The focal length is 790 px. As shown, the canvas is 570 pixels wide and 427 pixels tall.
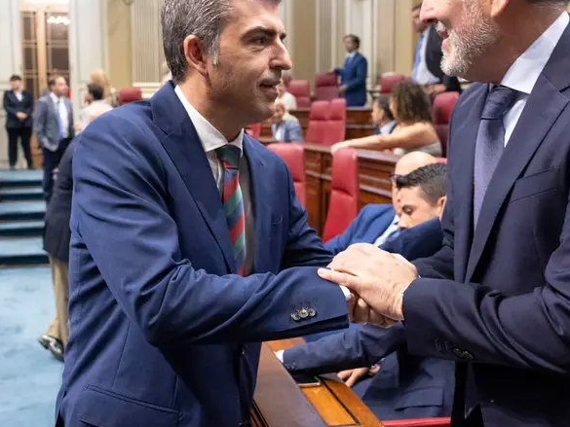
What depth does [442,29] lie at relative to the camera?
111 cm

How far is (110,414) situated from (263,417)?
29 centimetres

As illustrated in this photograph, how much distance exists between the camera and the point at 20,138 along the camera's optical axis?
34.6ft

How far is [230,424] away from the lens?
1152mm

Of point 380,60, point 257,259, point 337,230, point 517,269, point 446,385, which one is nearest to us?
point 517,269

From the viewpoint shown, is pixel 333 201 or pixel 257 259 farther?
pixel 333 201

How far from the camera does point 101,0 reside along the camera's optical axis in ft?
38.6

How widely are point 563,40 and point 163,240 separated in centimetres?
59

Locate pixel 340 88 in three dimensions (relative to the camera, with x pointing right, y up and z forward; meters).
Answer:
(0.67, 1.49, 9.45)

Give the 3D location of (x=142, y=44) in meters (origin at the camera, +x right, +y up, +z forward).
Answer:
(-2.11, 2.52, 11.80)

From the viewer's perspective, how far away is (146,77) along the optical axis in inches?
468

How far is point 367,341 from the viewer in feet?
6.24

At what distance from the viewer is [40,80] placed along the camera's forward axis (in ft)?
39.2

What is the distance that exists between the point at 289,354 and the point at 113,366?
2.65 ft

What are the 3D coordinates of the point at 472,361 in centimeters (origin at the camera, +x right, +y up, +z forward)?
(24, -19, 103)

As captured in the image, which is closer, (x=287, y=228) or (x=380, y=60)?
(x=287, y=228)

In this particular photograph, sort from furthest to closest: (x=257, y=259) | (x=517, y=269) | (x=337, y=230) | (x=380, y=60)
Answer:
1. (x=380, y=60)
2. (x=337, y=230)
3. (x=257, y=259)
4. (x=517, y=269)

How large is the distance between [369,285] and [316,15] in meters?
11.7

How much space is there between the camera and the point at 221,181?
126 centimetres

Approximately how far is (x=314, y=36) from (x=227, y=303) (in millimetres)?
11850

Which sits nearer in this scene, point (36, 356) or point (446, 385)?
point (446, 385)

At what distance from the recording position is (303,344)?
1.99 metres

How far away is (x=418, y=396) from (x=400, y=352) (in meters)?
0.13
